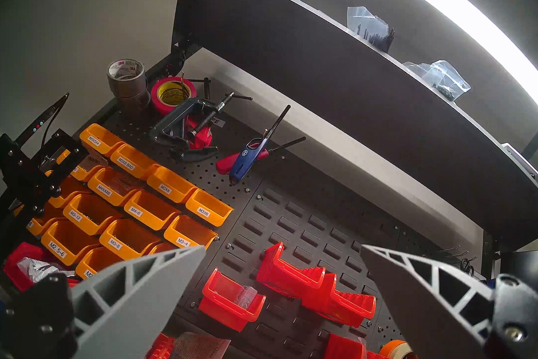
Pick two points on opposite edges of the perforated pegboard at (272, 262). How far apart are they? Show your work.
True span ≈ 51.4 cm
Edge pixels: (232, 344), (319, 171)
Span in pixels = √((319 - 232)² + (344 - 171)²) = 194 px
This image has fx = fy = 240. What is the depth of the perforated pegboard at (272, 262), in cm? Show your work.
Distance = focal length · true span / span in pixels = 240 · 51.4 / 194 = 63.6 cm
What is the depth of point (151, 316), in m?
0.075
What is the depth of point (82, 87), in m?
0.741
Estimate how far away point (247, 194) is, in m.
0.646
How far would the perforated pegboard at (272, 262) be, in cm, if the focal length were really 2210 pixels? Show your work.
Distance = focal length · true span / span in pixels = 2210 · 51.4 / 194 = 585.5 cm
